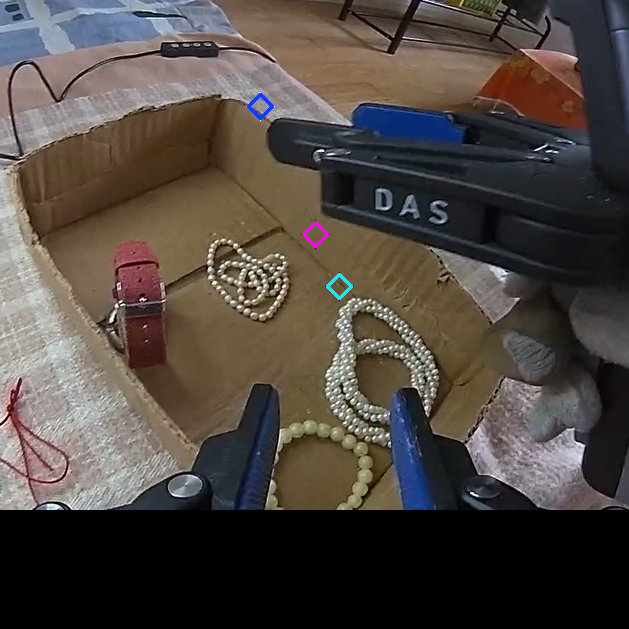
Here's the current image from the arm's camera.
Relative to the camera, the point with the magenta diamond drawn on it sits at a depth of 304mm.
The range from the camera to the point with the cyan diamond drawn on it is 301mm.
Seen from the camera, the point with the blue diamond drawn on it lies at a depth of 431mm.
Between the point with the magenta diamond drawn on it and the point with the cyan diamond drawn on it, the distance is 38mm.
